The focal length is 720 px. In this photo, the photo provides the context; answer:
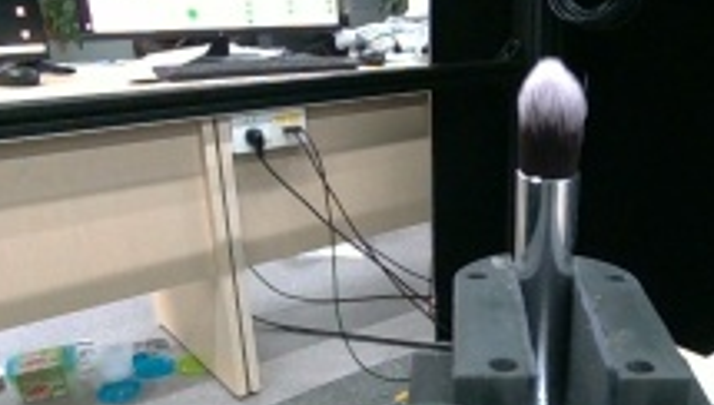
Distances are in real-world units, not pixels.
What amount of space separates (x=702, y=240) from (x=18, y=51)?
1.457 m

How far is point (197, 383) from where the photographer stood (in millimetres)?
1855

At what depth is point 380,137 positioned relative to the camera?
175.4 centimetres

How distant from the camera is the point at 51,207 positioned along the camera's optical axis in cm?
145.2

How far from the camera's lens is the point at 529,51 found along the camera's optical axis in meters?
1.306

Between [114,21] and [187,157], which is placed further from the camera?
[114,21]

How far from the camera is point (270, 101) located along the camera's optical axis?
109.3cm

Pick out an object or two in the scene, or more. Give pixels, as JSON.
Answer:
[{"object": "brush", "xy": [546, 210]}]

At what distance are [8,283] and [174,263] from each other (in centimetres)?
30.0

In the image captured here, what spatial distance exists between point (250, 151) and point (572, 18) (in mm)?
730

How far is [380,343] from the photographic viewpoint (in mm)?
1969

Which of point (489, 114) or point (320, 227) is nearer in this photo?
point (489, 114)

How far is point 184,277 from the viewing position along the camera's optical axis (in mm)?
1619

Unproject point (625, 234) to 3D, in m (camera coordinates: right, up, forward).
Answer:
(0.505, -0.057, 1.298)

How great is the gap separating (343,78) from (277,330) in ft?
3.599

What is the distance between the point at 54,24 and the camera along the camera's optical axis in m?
1.747

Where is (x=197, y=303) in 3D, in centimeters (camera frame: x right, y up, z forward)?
(-37.8, -24.9, 182.5)

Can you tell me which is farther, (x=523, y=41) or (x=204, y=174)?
(x=204, y=174)
